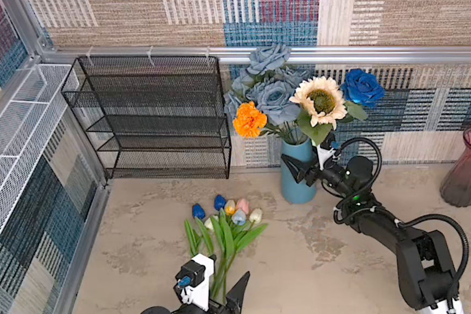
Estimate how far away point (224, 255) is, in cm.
102.0
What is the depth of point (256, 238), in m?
1.07
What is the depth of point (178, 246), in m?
1.07
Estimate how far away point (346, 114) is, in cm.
78.1
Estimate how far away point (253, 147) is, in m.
1.22
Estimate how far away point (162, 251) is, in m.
1.05
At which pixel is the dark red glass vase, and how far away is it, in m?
(463, 185), 1.061 m
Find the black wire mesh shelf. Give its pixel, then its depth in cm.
(154, 116), 113.0 cm
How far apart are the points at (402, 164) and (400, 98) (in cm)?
24.6
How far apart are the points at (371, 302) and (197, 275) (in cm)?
48.5
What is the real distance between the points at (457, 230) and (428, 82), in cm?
54.9
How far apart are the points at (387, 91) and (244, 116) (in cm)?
43.4
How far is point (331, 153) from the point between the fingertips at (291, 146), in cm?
13.5
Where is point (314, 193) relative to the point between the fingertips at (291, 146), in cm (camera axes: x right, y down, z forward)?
6.7, 11.6, 12.6
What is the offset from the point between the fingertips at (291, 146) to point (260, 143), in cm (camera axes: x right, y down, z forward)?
-8.8, -3.3, 17.2
